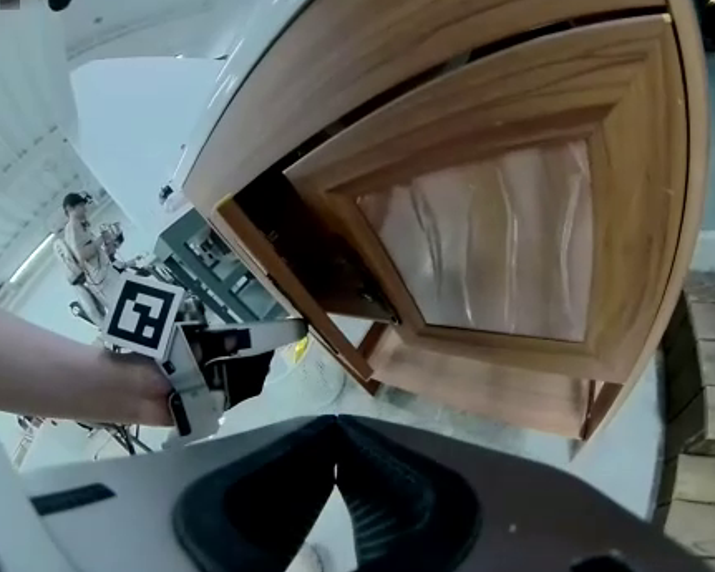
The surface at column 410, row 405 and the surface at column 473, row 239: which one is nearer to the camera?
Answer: The surface at column 473, row 239
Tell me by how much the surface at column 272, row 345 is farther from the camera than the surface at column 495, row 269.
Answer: ~1.7 inches
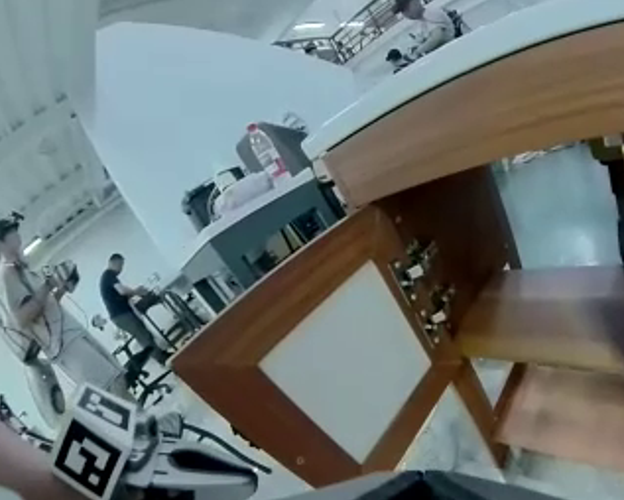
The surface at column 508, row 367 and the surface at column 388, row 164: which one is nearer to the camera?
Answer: The surface at column 388, row 164
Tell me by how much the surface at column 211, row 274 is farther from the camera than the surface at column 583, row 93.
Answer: ~35.7 inches
